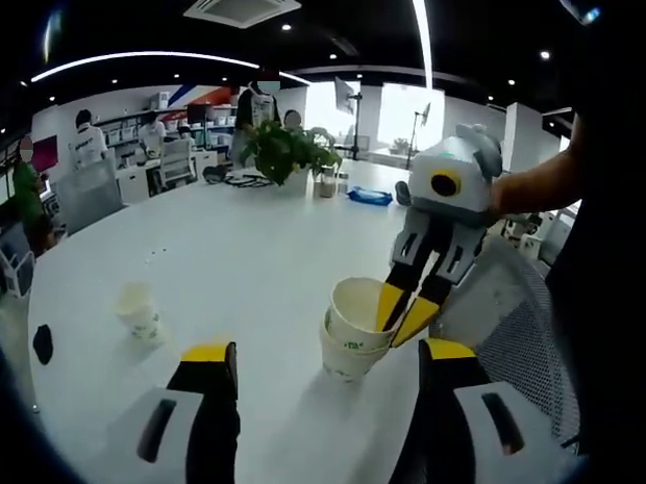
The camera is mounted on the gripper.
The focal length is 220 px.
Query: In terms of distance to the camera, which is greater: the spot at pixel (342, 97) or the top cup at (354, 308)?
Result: spot at pixel (342, 97)
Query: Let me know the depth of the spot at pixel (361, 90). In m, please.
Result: 4.85
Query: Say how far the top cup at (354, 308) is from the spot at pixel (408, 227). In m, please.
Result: 0.10
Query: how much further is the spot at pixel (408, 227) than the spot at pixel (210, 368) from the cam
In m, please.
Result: 0.13
